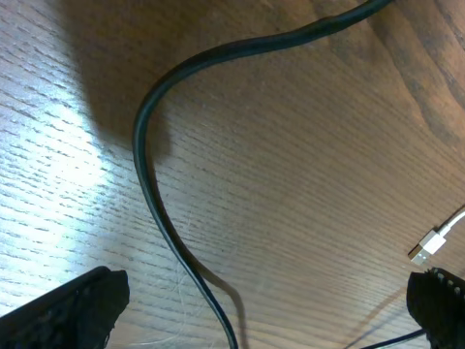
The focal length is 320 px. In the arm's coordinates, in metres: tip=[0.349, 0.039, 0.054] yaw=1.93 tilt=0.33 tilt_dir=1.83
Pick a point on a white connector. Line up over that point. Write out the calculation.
White connector: pixel (433, 241)
Spot straight below the gripper: (225, 184)
Offset right in the picture ≈ 0.143 m
Offset up in the picture ≈ -0.070 m
Picture right, in the arm's axes = (cos(yaw), sin(yaw)) = (cos(1.93), sin(1.93)) = (-0.352, 0.936)
Picture up, in the arm's axes = (-sin(yaw), cos(yaw)) = (-0.936, -0.352)
Move = offset right · picture right + offset up · picture up = 0.143 · (-0.352, 0.936) + (-0.070) · (-0.936, -0.352) = (0.015, 0.158) m
Goal = tip + move = (0.349, 0.039) + (0.015, 0.158) = (0.364, 0.197) m
Length of the move = √(0.015² + 0.158²) = 0.159 m
Already lined up (within 0.02 m)? 0.159 ≥ 0.02, so no
